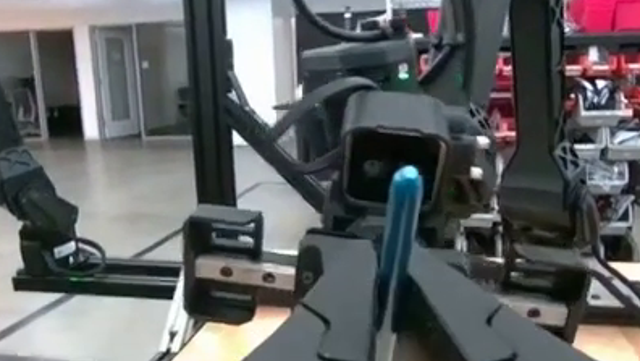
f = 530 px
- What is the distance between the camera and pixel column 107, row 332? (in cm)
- About 245.1 centimeters.
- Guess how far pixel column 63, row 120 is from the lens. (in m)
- About 5.357 meters.
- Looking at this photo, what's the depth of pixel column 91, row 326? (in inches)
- 98.9 inches, roughly.
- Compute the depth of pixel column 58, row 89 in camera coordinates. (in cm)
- The camera is 530.3 centimeters from pixel column 58, row 89.
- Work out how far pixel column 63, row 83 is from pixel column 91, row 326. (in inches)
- Just about 140.9 inches.
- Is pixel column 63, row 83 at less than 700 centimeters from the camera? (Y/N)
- Y
